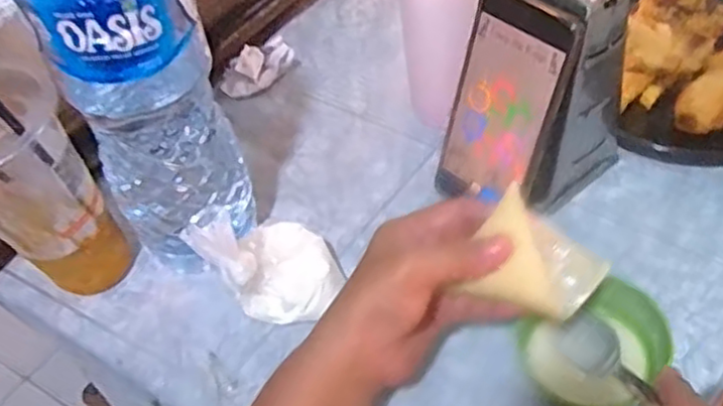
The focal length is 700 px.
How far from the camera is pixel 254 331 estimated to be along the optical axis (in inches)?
19.22

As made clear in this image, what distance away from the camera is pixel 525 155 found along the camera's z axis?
0.479 metres

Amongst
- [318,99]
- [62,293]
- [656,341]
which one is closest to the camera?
[656,341]

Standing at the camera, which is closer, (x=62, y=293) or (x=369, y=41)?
(x=62, y=293)

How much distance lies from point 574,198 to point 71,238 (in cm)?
35.7

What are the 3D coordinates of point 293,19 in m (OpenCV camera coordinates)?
(-0.063, -0.180, 0.716)

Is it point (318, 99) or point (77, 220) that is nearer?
point (77, 220)

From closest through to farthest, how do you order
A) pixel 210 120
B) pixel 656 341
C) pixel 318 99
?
pixel 656 341, pixel 210 120, pixel 318 99

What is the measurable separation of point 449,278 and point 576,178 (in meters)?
0.210

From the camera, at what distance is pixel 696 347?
0.433 meters

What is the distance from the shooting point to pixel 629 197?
0.524 meters

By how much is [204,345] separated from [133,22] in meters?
0.221

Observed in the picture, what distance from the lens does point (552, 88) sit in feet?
1.472

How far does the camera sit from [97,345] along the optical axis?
49.3cm

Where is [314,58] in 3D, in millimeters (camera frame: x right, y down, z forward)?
(-41, -135, 682)

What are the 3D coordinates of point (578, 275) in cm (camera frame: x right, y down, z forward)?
(12.1, 4.1, 37.4)

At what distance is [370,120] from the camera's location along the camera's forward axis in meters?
0.625

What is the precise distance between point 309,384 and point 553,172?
0.780ft

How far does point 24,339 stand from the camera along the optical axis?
143.9 cm

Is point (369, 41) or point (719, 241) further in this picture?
point (369, 41)

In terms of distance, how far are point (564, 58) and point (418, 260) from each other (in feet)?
0.562

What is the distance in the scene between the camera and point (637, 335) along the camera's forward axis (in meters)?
0.413
